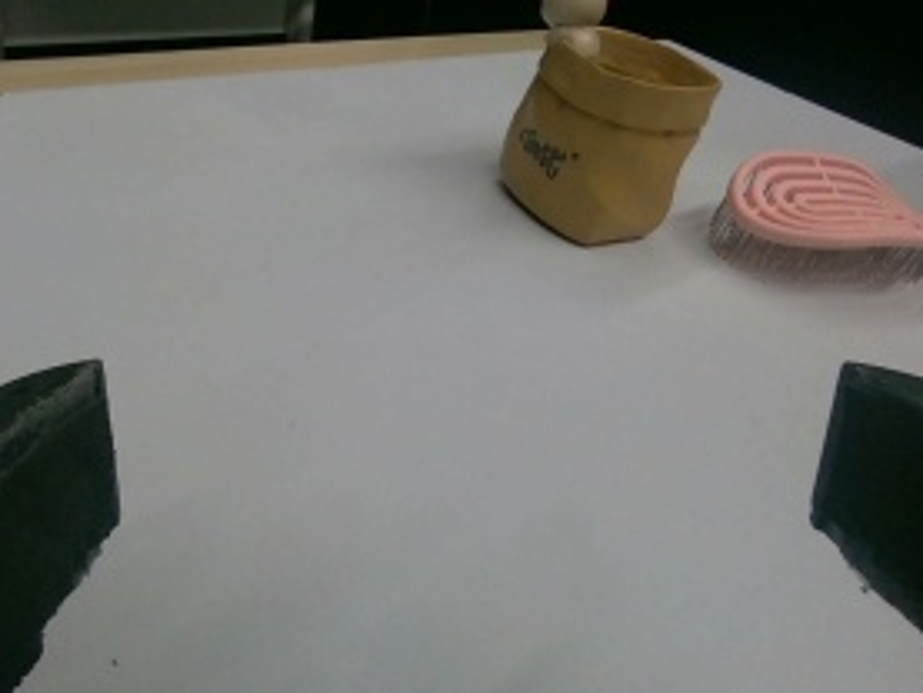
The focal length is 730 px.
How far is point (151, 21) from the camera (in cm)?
163.2
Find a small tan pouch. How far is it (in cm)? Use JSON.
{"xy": [608, 138], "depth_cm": 30.1}
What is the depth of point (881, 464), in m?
0.075
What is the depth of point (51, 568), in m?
0.074
